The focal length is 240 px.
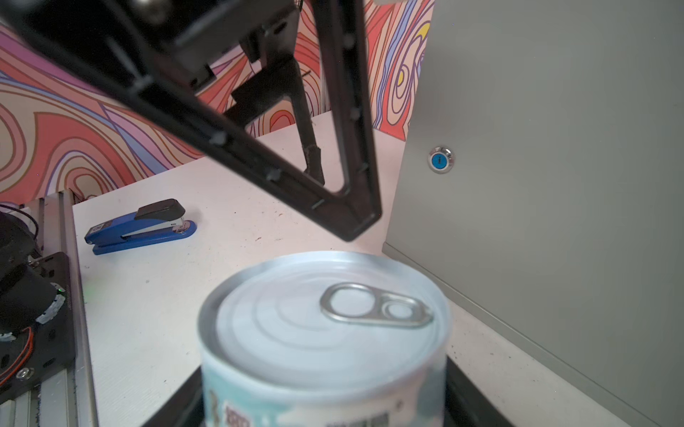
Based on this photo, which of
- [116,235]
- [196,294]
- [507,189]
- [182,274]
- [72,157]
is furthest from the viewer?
[72,157]

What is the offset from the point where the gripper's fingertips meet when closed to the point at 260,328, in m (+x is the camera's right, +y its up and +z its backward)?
(-0.018, 0.020, 0.028)

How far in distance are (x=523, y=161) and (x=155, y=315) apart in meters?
0.44

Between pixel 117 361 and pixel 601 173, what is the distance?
19.24 inches

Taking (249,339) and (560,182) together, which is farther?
(560,182)

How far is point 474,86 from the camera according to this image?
200 mm

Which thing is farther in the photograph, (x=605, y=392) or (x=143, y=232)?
(x=143, y=232)

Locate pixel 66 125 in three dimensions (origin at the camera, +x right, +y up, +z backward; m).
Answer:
(-0.513, 0.160, -0.469)

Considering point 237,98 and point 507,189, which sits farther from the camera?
point 507,189

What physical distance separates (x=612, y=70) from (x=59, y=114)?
0.76 metres

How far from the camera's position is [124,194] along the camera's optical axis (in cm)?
50.0

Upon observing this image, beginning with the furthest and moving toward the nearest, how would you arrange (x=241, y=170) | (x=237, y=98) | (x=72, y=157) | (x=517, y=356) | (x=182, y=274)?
(x=72, y=157) → (x=182, y=274) → (x=517, y=356) → (x=237, y=98) → (x=241, y=170)

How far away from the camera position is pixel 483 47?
184 millimetres

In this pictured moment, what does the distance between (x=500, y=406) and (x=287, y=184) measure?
323 millimetres

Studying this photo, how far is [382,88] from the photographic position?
691 mm

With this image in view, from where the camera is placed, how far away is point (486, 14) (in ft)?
0.57

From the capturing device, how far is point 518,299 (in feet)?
0.85

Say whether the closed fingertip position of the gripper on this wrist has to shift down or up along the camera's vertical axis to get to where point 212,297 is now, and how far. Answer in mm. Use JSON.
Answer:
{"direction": "up", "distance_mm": 25}

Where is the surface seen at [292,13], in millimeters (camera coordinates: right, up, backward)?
(-16, 85, -109)

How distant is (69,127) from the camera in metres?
0.47

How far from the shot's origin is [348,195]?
7.2 cm

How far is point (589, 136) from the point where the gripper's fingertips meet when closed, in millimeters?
220

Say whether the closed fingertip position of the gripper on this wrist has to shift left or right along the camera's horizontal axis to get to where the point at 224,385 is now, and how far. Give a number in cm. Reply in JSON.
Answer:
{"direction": "left", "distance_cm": 2.2}

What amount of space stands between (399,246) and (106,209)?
55.4 cm

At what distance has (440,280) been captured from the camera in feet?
1.06

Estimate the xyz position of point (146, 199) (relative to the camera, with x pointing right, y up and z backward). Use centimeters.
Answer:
(-36.9, 2.5, -48.9)

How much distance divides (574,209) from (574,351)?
0.15 meters
